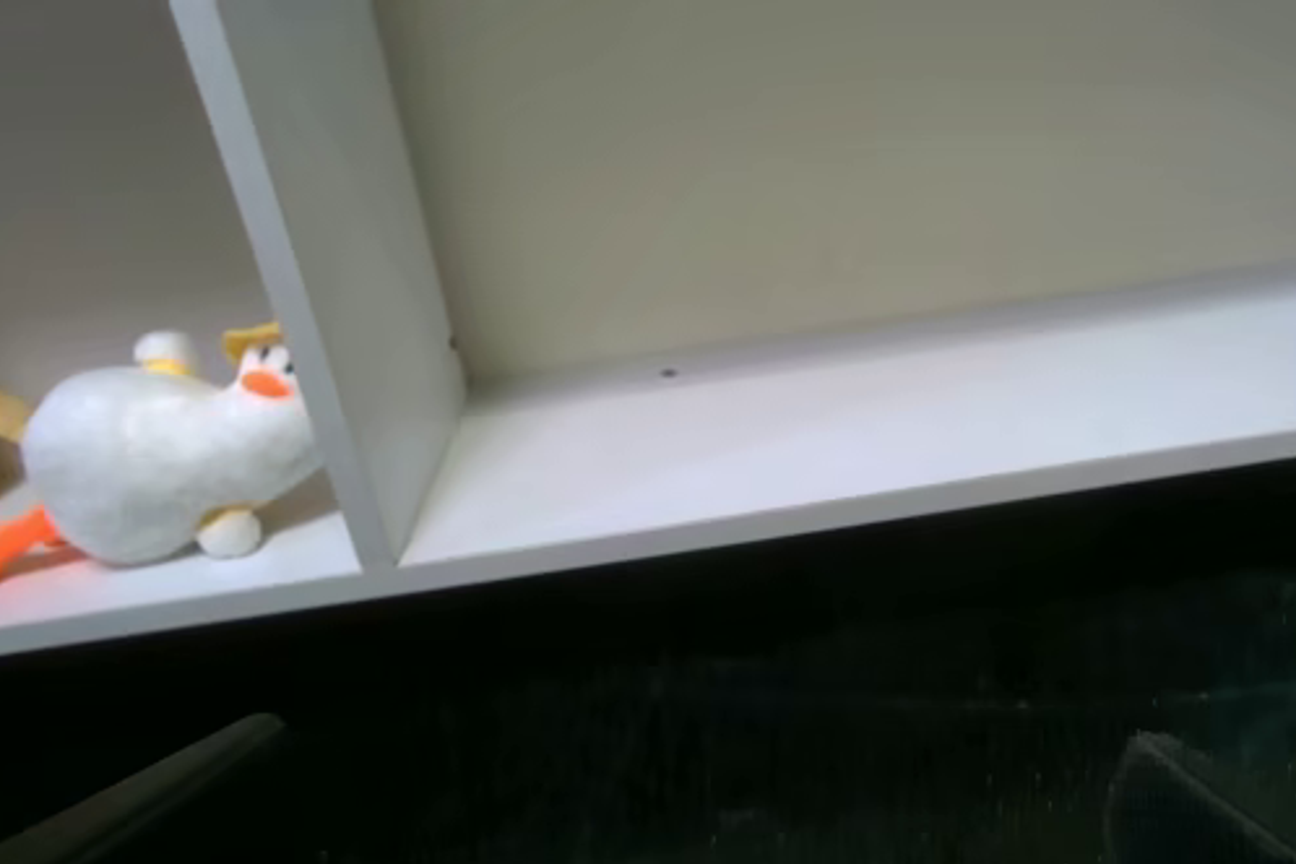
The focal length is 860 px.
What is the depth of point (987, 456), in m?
0.33
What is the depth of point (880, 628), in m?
0.39
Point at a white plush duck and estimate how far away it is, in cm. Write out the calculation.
Position in the image: (152, 469)
Edges: (91, 369), (120, 562)
Apparent size = sqrt((120 - 91)^2 + (562 - 369)^2) = 195 px
Physical size ≈ 7.1 cm
Depth = focal length * physical size / apparent size = 860 * 7.1 / 195 = 31.3 cm
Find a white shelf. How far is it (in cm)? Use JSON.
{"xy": [919, 420], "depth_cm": 36.2}
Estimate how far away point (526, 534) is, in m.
0.32
